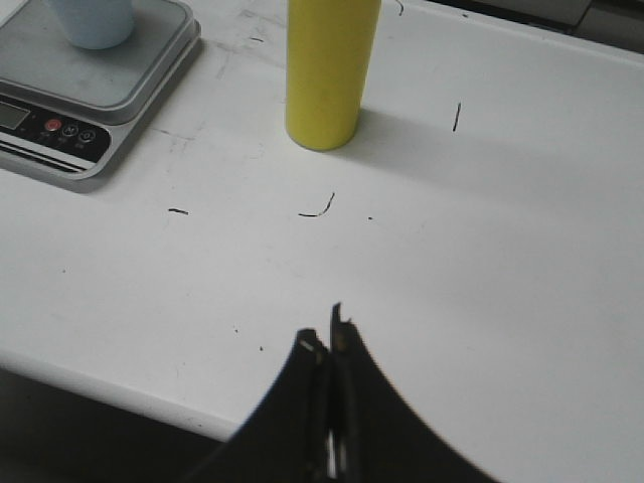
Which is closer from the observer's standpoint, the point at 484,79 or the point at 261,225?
the point at 261,225

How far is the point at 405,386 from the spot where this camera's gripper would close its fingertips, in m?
0.222

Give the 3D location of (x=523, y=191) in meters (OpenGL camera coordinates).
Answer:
(0.171, 0.032, -0.417)

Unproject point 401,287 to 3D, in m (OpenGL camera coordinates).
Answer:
(0.060, -0.042, -0.360)

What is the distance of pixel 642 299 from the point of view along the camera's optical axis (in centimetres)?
36.9

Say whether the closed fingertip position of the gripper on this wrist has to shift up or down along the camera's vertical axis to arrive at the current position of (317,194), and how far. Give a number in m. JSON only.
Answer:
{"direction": "up", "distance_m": 0.060}

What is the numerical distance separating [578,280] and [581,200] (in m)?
0.079

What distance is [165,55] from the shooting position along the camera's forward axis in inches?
16.41

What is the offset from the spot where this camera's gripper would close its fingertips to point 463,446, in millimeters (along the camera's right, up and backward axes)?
(85, -100, -188)

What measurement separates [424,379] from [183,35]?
347 millimetres

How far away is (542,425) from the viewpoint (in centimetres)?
31.5

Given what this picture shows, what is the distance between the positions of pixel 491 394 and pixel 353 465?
290 millimetres

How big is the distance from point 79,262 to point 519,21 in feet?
1.645

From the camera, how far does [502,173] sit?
1.397 feet

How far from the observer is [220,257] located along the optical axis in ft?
1.186

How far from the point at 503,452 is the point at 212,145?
12.18 inches

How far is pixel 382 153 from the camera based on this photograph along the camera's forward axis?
0.427m

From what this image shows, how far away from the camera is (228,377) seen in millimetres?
316

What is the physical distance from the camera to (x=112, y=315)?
33.1 cm

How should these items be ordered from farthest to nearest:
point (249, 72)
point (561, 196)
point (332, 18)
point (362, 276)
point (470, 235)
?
point (249, 72)
point (561, 196)
point (470, 235)
point (362, 276)
point (332, 18)

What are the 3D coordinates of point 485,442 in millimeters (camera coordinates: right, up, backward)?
(102, -130, -307)

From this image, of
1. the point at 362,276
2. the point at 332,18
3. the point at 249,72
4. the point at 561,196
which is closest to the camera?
the point at 332,18

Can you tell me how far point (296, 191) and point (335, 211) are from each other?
3.6cm

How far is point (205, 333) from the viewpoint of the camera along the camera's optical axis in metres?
0.330

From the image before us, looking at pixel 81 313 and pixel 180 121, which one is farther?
pixel 180 121

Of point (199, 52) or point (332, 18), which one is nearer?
point (332, 18)

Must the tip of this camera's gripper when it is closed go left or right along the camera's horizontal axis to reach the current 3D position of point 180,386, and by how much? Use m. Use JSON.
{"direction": "left", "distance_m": 0.089}
